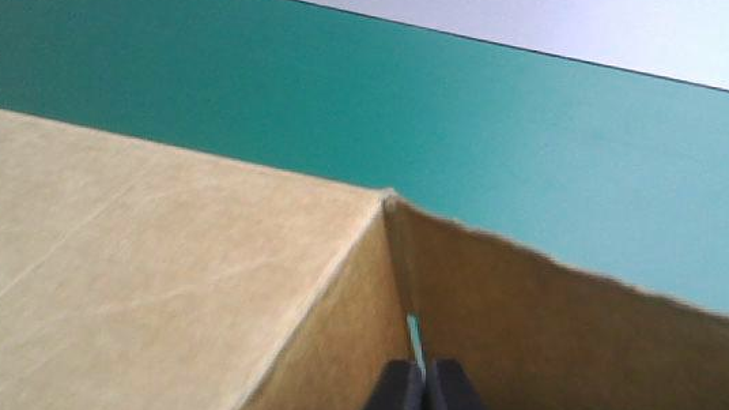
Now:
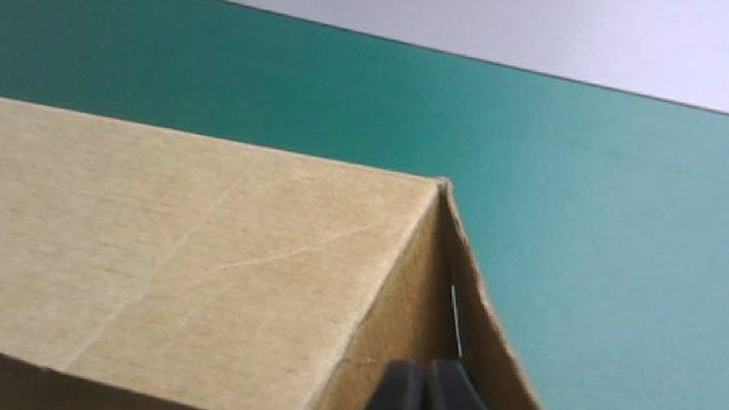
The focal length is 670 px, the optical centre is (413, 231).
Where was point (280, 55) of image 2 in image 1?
[255, 35]
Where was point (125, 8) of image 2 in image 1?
out of view
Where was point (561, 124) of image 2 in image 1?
[548, 104]
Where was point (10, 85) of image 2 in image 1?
out of view
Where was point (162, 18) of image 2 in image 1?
out of view
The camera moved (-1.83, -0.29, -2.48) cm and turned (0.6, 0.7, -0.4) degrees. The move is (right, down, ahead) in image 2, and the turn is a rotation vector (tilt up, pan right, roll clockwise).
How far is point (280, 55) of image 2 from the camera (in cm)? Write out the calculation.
In image 1: (255, 35)
Lens distortion: small
With the camera's turn undone = (255, 35) rotated by (-0.6, -0.7, 0.4) degrees = (248, 41)
Disparity in x = 248 - 280 = -32 px
Pixels from centre = 248 - 413 = -165 px
Depth = (focal length × move right - pixels from centre × move ahead) / disparity = (670 × (-1.83) - (-165) × (-2.48)) / (-32) = (-1226.1 - 409.2) / (-32) = -1635.3 / (-32) = 51.1 cm
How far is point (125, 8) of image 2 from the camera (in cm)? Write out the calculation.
In image 1: out of view, so can't triangulate
Estimated depth ≈ 55.3 cm
